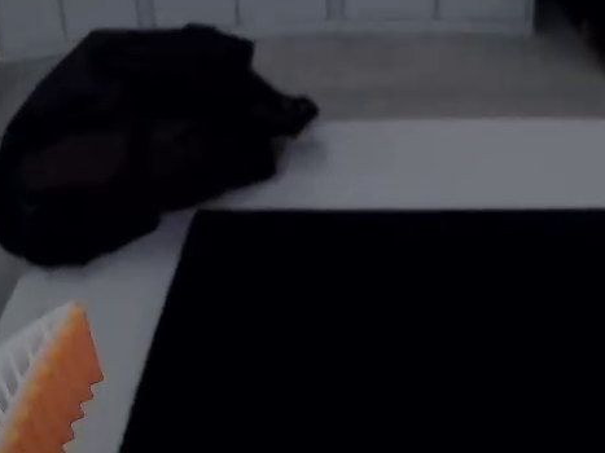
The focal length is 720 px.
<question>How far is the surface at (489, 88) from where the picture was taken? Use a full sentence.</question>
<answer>The image puts the surface at (489, 88) at a depth of 9.1 feet.</answer>
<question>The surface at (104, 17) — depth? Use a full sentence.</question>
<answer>The surface at (104, 17) has a depth from the camera of 11.0 feet.</answer>
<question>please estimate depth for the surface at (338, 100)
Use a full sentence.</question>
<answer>The distance between the lens and the surface at (338, 100) is 9.1 feet.</answer>
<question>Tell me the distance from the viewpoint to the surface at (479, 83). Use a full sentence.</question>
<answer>The distance between the camera and the surface at (479, 83) comes out to 9.3 feet.</answer>
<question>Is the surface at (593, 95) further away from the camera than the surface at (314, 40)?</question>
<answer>no</answer>
